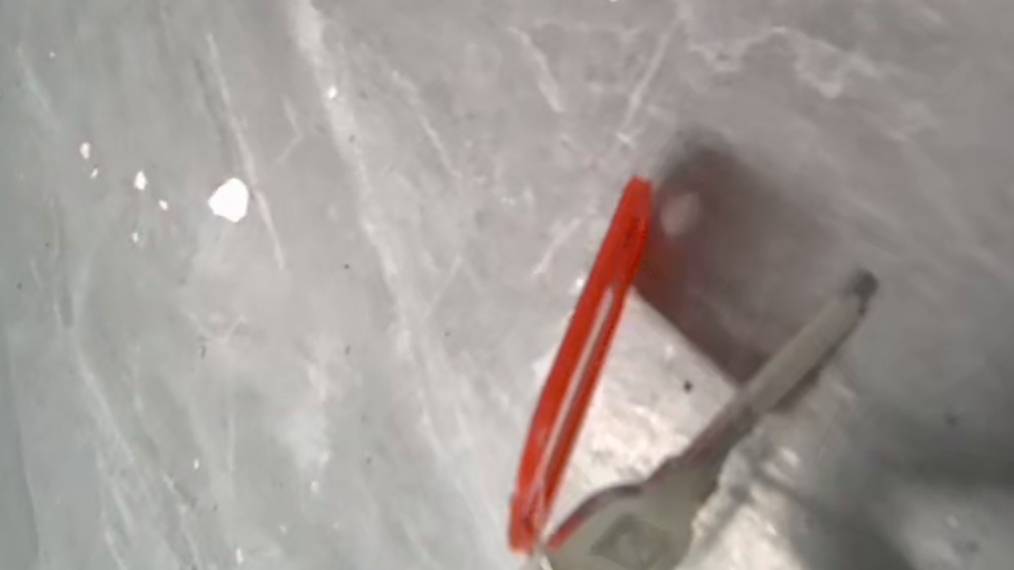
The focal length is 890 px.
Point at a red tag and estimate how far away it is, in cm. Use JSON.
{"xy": [589, 354], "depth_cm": 13.0}
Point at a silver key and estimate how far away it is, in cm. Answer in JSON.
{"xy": [705, 457], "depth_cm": 12.0}
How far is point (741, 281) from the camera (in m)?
0.120
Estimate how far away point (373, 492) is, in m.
0.160
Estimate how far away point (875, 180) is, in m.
0.110
